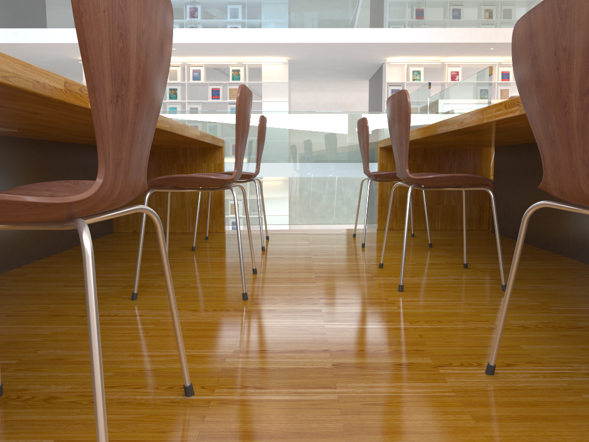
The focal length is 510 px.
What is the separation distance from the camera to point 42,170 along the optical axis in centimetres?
240

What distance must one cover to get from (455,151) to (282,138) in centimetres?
117

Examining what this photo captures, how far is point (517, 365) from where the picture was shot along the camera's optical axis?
111cm

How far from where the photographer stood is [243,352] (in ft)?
3.88

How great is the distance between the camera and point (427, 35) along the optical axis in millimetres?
7854

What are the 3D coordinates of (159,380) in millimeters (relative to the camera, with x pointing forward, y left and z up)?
(1028, 272, -321)

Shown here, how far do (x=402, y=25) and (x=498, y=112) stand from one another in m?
7.16

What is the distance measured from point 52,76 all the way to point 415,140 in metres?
1.84

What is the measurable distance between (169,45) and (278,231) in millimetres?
2623

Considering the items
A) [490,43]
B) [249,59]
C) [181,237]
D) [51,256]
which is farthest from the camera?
[249,59]

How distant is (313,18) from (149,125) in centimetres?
778

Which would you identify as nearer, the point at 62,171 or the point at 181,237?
the point at 62,171

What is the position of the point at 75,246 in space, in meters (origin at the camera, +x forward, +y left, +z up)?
(2.75, 1.18, -0.14)

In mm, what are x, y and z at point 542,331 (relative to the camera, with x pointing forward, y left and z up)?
(1329, -647, -289)

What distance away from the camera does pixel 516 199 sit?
297 cm

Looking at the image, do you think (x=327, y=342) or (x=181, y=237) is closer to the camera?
(x=327, y=342)

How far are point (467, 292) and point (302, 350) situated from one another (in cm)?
80

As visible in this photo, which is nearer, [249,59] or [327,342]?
[327,342]

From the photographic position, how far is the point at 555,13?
0.78 metres

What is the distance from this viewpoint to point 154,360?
1.13 metres

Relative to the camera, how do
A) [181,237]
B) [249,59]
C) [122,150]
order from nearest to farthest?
1. [122,150]
2. [181,237]
3. [249,59]

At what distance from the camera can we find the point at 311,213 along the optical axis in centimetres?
351

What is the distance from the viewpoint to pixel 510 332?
1321 mm
